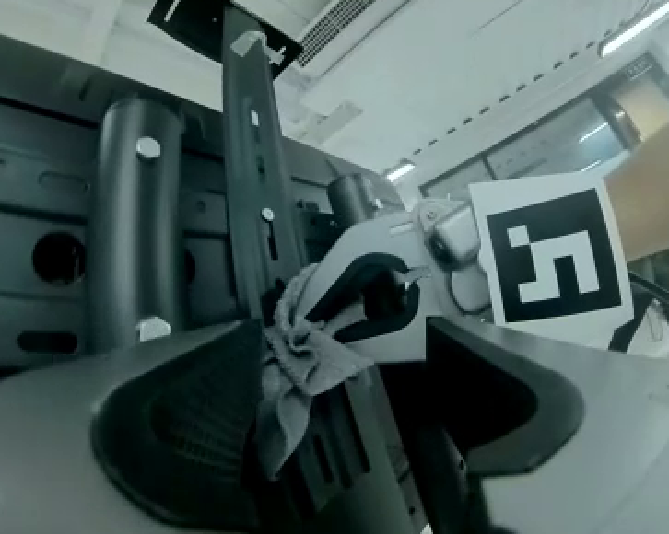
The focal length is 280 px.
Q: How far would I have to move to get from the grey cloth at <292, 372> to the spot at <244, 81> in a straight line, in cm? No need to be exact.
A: About 29cm
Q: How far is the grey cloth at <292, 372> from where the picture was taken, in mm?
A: About 158mm
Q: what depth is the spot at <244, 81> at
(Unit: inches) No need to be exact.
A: About 10in
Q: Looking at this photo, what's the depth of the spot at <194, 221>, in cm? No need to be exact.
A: About 19cm
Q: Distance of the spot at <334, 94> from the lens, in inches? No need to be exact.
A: About 60in
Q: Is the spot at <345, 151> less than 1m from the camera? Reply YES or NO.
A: NO
